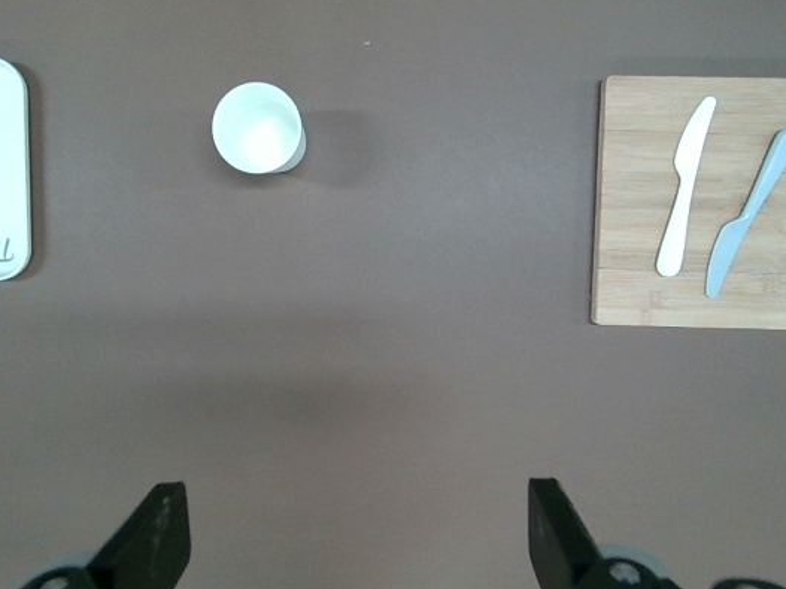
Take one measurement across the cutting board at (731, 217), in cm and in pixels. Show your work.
Physical size ≈ 23.7 cm
Edges: (729, 327), (734, 78)
Size in the image = √((734 - 729)² + (327 - 78)²) = 249 px
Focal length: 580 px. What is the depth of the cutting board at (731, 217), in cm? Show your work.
Depth = focal length · physical size / size in the image = 580 · 23.7 / 249 = 55.2 cm
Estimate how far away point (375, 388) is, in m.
0.581
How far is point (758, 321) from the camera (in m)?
0.555
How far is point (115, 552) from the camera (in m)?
0.114
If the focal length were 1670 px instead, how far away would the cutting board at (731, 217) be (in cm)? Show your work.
Depth = focal length · physical size / size in the image = 1670 · 23.7 / 249 = 159.0 cm
